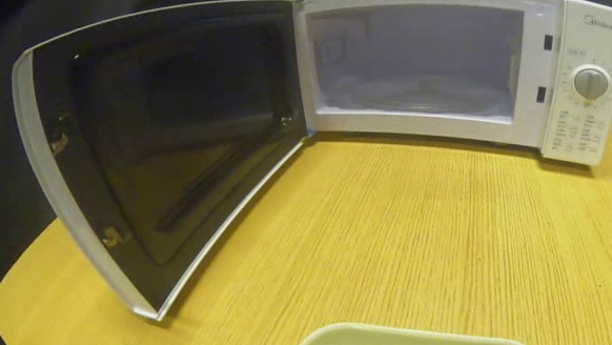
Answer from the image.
depth gap the white microwave located at 462,68 vs the wooden desk located at 472,231	12 centimetres
viewer distance to point 350,110	44 centimetres
nearer of point 253,151 and point 202,239	point 202,239
point 503,200 distance from lens	27 centimetres
point 406,144 depth estimate	42 centimetres
